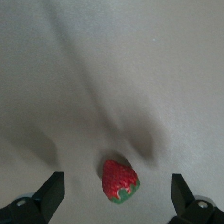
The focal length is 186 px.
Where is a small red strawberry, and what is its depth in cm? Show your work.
Pixel: (119, 182)
Edge pixels: (102, 166), (131, 195)
Apparent size = sqrt((131 - 102)^2 + (195 - 166)^2) = 41 px
Physical size ≈ 3.5 cm
Distance from the camera = focal length * physical size / apparent size = 186 * 3.5 / 41 = 15.9 cm
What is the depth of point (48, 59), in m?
0.148
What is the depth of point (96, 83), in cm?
15.4
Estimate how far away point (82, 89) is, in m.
0.154
